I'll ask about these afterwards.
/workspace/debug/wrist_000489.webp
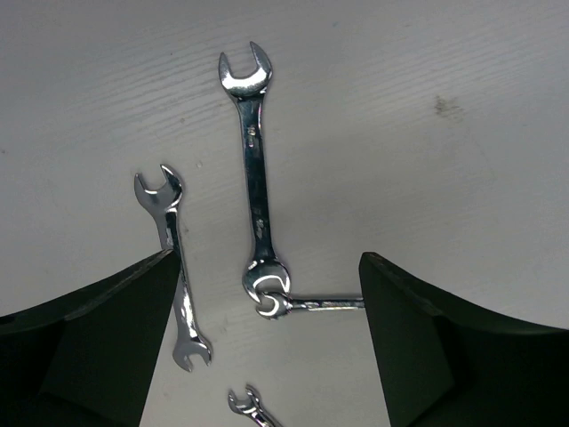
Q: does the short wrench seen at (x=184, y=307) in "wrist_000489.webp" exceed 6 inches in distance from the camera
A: yes
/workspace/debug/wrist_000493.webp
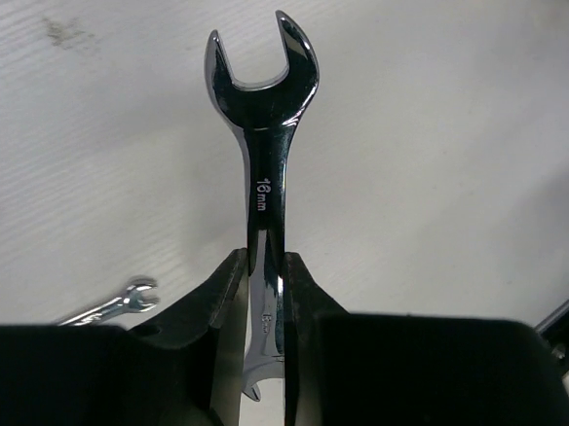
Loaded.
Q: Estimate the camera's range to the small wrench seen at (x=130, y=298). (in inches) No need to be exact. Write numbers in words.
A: nine inches
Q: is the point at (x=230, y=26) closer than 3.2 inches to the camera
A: no
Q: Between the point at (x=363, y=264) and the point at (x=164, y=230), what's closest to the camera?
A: the point at (x=164, y=230)
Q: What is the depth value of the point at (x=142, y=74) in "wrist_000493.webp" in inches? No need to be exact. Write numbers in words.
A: seven inches
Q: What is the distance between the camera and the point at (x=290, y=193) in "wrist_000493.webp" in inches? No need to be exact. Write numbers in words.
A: ten inches
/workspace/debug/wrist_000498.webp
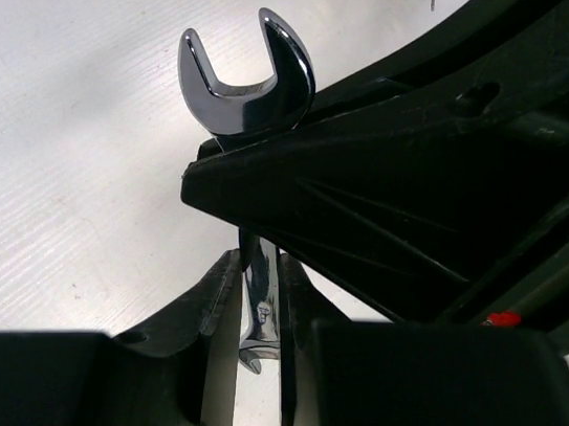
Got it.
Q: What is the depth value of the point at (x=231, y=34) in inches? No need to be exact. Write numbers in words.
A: eleven inches
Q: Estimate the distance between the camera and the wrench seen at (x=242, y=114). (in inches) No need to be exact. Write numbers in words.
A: four inches
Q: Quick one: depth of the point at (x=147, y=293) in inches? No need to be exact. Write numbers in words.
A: eleven inches
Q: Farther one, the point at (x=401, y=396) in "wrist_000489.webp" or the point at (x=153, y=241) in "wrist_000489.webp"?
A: the point at (x=153, y=241) in "wrist_000489.webp"
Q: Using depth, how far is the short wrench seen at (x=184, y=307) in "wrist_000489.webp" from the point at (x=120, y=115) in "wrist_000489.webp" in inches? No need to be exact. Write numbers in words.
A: six inches
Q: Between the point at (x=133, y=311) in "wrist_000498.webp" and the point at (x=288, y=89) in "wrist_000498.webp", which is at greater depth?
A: the point at (x=133, y=311) in "wrist_000498.webp"
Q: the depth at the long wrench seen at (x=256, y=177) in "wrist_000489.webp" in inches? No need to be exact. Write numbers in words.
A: nine inches
